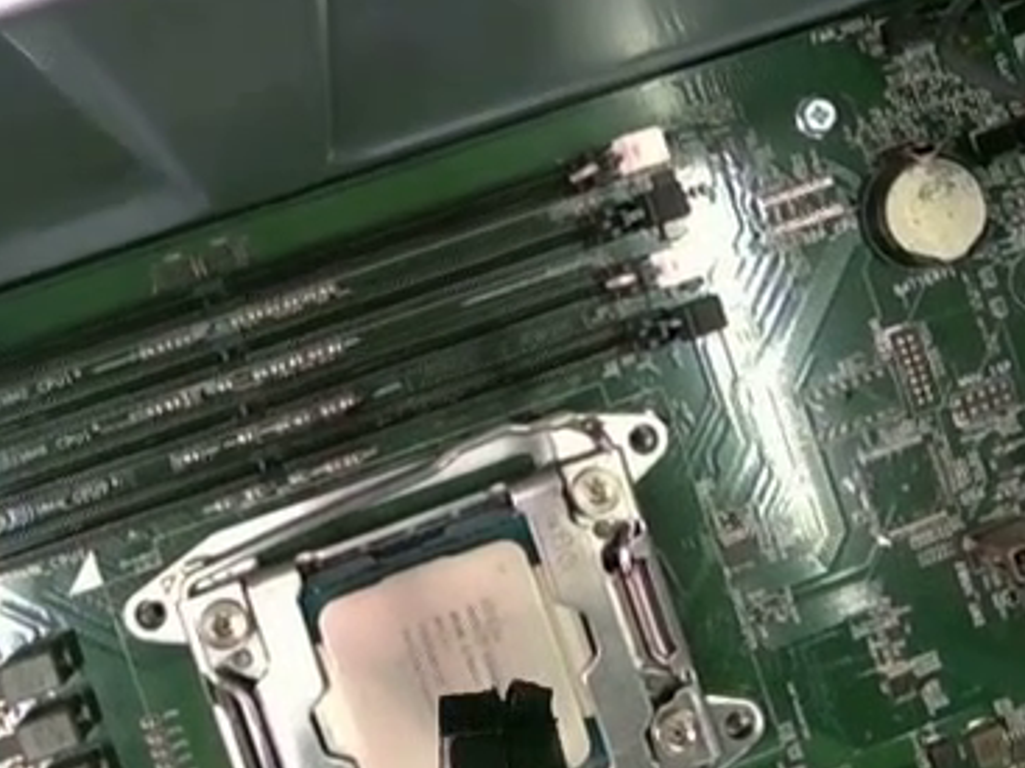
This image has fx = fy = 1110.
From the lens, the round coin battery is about 20.6 cm away.
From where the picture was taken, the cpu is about 19.3 cm away.
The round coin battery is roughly 2.4 cm across.
